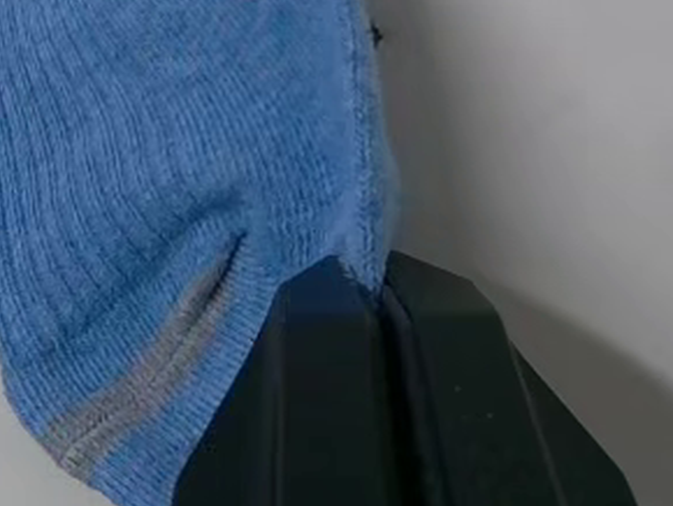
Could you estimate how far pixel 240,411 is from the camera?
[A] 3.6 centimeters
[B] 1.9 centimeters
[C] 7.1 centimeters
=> [C] 7.1 centimeters
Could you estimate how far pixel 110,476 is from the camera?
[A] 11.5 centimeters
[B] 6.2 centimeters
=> [A] 11.5 centimeters
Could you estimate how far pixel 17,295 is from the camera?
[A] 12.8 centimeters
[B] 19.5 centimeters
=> [A] 12.8 centimeters
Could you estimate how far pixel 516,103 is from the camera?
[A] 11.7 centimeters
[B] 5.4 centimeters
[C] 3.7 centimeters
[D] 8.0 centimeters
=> [A] 11.7 centimeters
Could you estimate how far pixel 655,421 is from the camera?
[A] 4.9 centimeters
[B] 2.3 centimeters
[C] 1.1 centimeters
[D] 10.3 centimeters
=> [D] 10.3 centimeters
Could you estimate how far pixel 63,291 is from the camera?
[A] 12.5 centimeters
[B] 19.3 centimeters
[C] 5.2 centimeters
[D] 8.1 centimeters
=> [A] 12.5 centimeters
